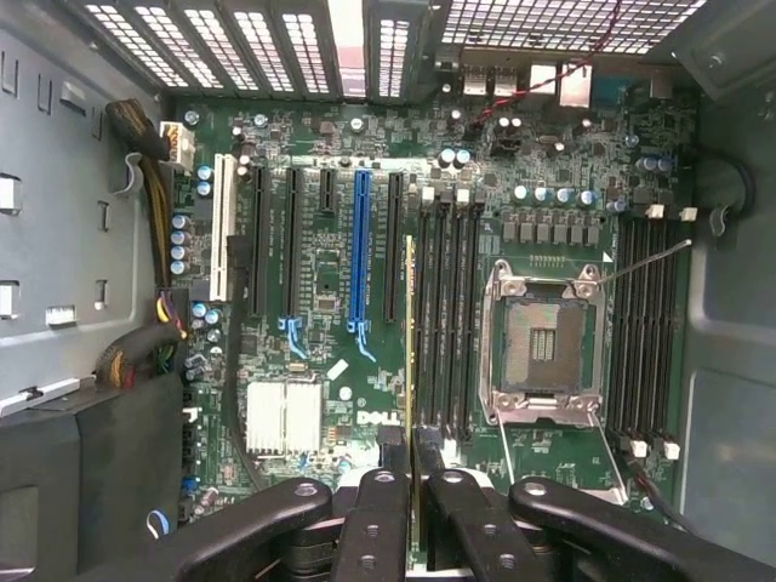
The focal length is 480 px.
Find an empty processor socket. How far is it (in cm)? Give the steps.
Location: (542, 346)
Edges: (539, 418), (544, 277)
Size in pixels = √((544 - 539)² + (418 - 277)²) = 141 px
Actual size ≈ 8.6 cm
Depth = focal length × actual size / size in pixels = 480 × 8.6 / 141 = 29.3 cm
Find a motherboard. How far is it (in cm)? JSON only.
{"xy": [329, 279], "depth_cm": 29.4}
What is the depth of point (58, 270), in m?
0.201
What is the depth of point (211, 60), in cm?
23.9
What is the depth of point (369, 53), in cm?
22.7
